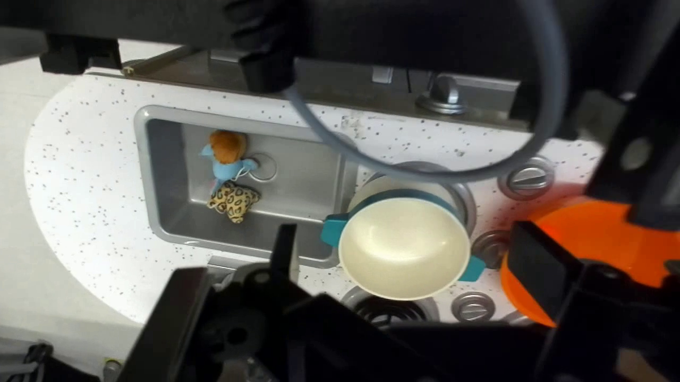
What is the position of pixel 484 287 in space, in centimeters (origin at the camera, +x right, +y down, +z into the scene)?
(18.3, 12.2, 49.1)

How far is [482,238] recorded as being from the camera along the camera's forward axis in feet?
1.484

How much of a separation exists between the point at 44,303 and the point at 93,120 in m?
1.437

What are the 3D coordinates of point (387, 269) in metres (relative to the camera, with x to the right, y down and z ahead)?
(0.055, 0.089, 0.443)

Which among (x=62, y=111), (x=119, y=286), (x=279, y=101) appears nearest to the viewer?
(x=279, y=101)

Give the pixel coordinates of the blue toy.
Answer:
(226, 167)

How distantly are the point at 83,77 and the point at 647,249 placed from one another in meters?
0.627

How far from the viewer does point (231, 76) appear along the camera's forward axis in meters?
0.456

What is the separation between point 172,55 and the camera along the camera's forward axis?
49.3cm

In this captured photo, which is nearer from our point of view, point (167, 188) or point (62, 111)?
point (62, 111)

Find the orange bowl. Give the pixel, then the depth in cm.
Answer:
(603,228), 41.1 cm

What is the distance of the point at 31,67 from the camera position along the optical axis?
3.337ft

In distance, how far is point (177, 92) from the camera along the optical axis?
0.415 meters

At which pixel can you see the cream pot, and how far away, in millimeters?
[398,254], 446 millimeters

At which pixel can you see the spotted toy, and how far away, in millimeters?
(234, 201), 508 millimeters

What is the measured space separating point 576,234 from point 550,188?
0.060 meters

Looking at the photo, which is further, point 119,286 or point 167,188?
point 119,286

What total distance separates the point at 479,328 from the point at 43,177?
0.577 meters

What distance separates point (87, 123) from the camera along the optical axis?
0.449m

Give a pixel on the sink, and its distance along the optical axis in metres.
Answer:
[308, 182], 0.509 metres

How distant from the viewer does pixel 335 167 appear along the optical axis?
479 millimetres

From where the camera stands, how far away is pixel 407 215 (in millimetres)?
411
